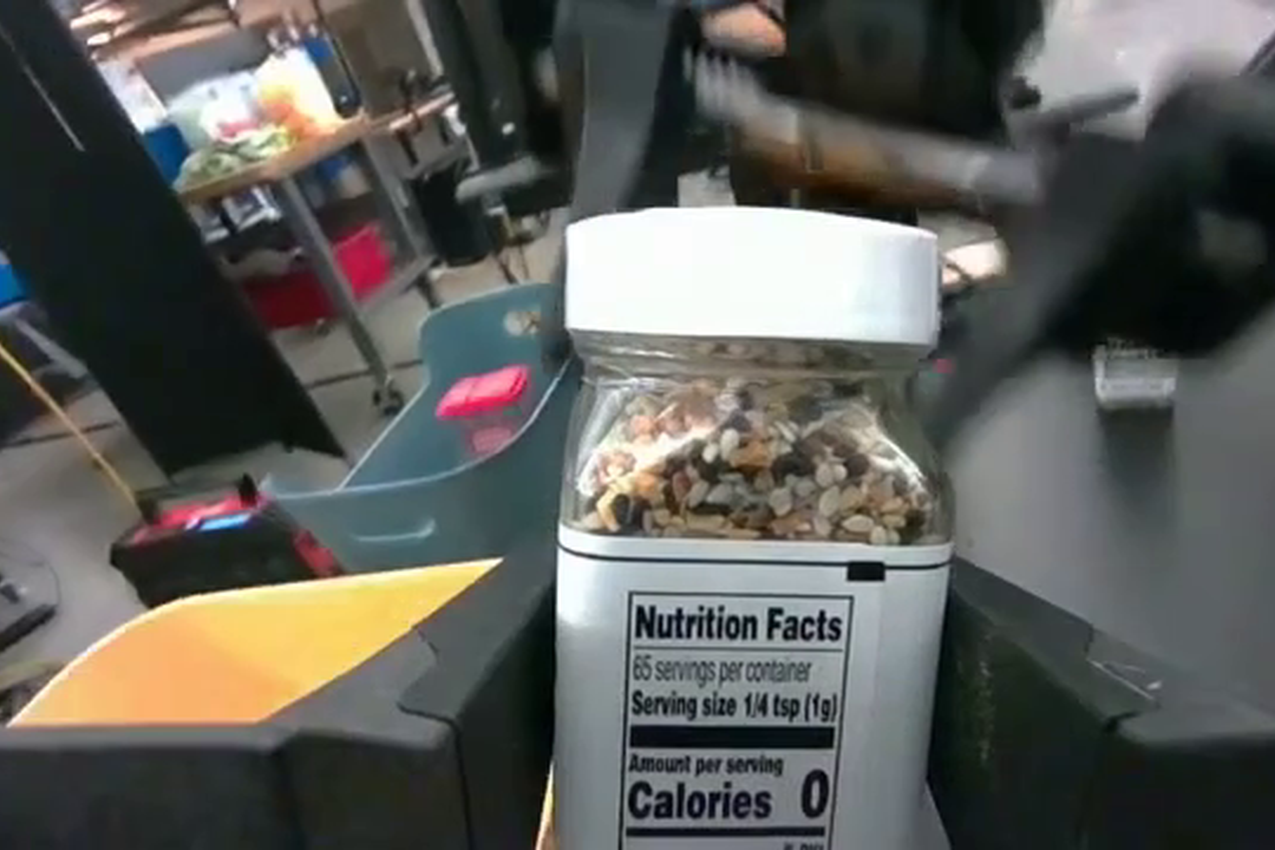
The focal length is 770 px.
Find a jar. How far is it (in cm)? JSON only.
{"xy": [756, 499], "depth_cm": 7.5}
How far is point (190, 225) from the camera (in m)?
2.413
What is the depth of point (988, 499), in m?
0.437
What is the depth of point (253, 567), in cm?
181.8
